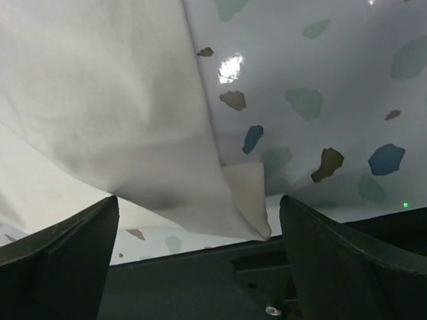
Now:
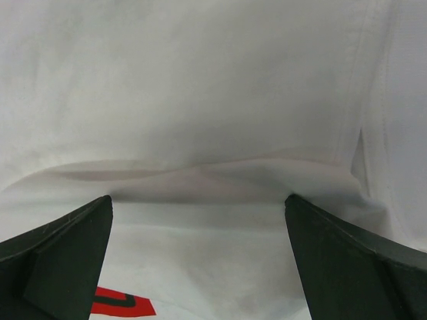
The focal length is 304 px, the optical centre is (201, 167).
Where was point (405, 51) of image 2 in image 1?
out of view
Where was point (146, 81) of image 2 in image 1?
out of view
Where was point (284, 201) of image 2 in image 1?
moved
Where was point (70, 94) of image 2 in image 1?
out of view
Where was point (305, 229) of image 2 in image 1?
on the gripper
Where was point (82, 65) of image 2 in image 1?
out of view
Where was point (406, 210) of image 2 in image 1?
out of view
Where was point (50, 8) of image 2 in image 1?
out of view
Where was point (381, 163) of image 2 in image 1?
out of view
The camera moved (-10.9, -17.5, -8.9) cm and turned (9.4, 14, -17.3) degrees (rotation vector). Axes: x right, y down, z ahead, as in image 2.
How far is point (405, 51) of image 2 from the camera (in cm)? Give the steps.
Match in image 1: out of view, so can't triangulate
Depth by eye ≈ 11.5 cm
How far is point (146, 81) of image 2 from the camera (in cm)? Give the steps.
Match in image 1: out of view, so can't triangulate
Depth by eye ≈ 14.7 cm
